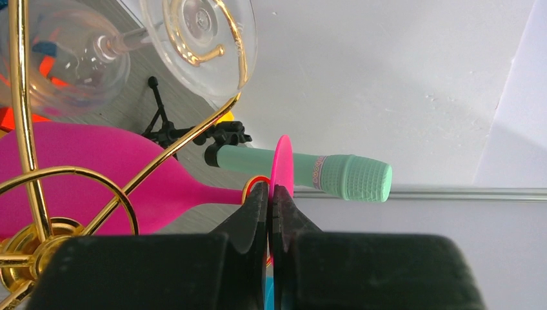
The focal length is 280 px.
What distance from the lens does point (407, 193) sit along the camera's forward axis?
35.56 inches

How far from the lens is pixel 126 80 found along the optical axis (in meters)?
0.46

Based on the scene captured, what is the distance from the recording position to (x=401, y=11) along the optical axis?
0.41 m

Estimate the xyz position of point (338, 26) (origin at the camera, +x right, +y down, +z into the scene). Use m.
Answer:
(0.107, -0.211, 0.453)

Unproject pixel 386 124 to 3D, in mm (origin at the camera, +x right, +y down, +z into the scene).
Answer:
(262, -71, 644)

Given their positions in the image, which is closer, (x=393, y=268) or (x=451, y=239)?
(x=393, y=268)

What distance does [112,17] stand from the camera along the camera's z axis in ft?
1.46

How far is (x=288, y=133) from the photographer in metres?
0.74

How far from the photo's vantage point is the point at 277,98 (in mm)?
634

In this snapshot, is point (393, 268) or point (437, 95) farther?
point (437, 95)

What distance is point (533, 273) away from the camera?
69.2 cm

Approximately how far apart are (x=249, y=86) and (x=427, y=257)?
0.61 meters

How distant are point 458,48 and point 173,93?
0.52 metres

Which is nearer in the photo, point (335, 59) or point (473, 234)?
point (335, 59)

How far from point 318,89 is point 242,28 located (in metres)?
0.46

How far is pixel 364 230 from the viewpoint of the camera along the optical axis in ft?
3.03

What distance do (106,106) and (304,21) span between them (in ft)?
1.12
